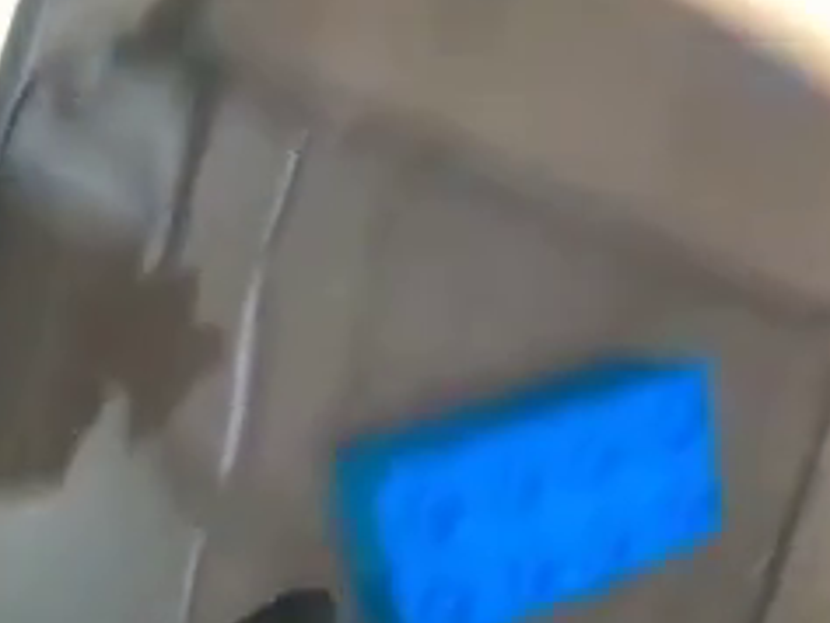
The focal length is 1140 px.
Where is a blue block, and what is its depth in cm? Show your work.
Position in the image: (527, 505)
Edge pixels: (350, 565), (715, 444)
Size in the image = sqrt((715 - 350)**2 + (565 - 444)**2) = 385 px
Physical size ~ 7.4 cm
Depth = focal length * physical size / size in the image = 1140 * 7.4 / 385 = 21.9 cm
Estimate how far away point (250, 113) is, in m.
0.179
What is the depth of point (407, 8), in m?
0.187
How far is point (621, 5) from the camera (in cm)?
20.7
